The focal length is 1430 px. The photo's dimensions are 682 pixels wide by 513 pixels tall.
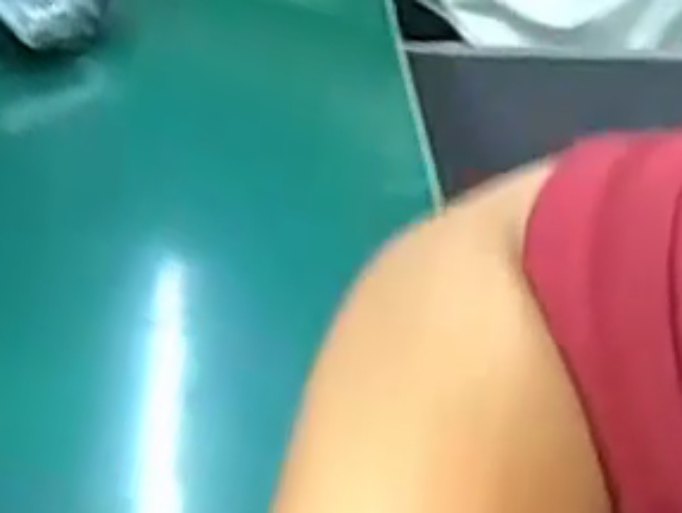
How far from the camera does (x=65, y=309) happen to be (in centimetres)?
161.7

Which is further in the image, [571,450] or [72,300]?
[72,300]

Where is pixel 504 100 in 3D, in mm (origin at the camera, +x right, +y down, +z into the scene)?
(122, -116, 1095)

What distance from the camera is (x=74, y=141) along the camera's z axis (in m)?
1.368

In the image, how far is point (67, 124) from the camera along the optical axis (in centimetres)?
135.0

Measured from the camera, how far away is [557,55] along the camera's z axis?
1032mm

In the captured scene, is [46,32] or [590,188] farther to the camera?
[46,32]

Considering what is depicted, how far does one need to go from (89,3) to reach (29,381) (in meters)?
0.969

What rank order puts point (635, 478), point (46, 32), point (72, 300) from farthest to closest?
point (72, 300), point (46, 32), point (635, 478)

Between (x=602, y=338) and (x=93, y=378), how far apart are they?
145.5 cm

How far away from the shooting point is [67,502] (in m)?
1.861

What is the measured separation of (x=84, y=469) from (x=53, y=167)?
1.806ft

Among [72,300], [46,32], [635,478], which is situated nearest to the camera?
[635,478]

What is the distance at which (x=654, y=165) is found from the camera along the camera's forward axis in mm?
310

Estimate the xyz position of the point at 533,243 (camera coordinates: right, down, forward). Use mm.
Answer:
(43, -3, 325)

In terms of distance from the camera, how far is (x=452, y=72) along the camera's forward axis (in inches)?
41.83

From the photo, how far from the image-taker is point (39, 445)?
1.820 meters

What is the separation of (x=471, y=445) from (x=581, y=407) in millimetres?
27

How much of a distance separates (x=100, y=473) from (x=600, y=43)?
41.03 inches

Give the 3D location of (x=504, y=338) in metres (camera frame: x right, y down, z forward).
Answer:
(0.036, 0.018, 0.316)

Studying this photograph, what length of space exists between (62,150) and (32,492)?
627mm

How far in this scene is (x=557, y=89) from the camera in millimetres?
1074

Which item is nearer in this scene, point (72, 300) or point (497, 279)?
point (497, 279)
